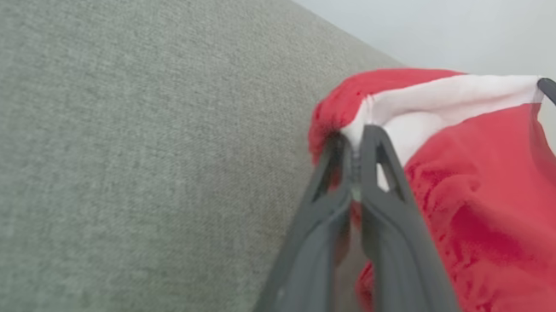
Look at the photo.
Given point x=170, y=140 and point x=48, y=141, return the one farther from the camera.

Point x=170, y=140.

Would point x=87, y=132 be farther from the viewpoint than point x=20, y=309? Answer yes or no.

Yes.

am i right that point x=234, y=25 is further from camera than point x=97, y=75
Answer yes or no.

Yes.

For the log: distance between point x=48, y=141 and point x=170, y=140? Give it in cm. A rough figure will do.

4 centimetres.

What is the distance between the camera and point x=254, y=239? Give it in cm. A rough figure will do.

15 centimetres.

